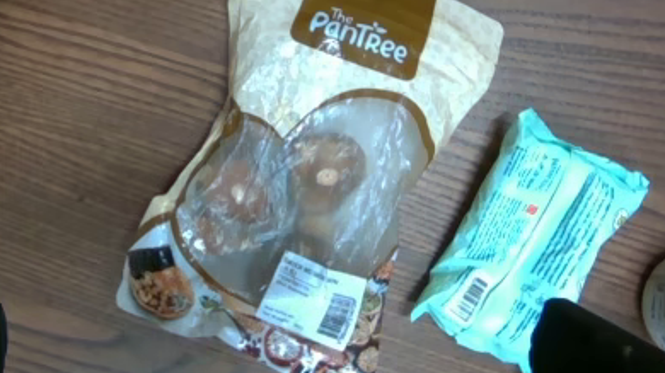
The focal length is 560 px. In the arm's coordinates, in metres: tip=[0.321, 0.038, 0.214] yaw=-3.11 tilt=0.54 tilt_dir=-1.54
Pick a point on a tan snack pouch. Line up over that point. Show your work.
Tan snack pouch: at (258, 263)
Where the gripper would land: (261, 223)
Gap right in the picture ≈ -0.002 m
Gap up in the picture ≈ -0.020 m
Picture right, in the arm's axes = (cos(yaw), sin(yaw)) = (cos(-3.11), sin(-3.11)) = (-1.000, -0.032)
Picture up, in the arm's axes = (-sin(yaw), cos(yaw)) = (0.032, -1.000)
Move = gap right · picture right + gap up · picture up = -0.002 · (-1.000, -0.032) + (-0.020) · (0.032, -1.000) = (0.001, 0.020) m
New position = tip + move = (0.321, 0.038) + (0.001, 0.020) = (0.322, 0.058) m
Distance to move = √(0.001² + 0.020²) = 0.02002 m
Lined up before moving (within 0.02 m)? 0.02002 ≥ 0.02, so no
